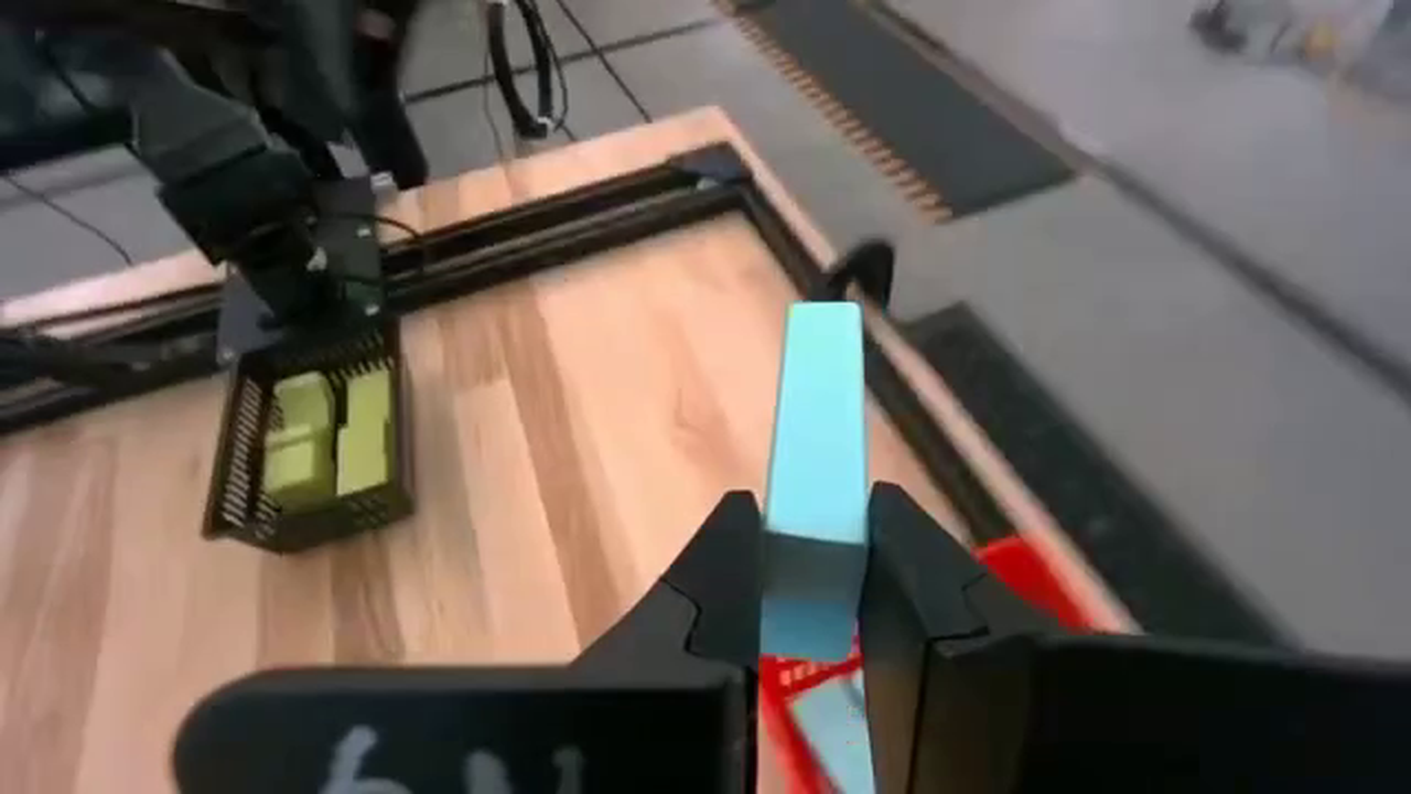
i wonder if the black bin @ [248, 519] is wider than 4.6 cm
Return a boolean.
True
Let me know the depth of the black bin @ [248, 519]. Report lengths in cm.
41.1
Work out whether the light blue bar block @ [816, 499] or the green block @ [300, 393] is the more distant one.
green block
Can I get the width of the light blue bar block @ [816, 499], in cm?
1.4
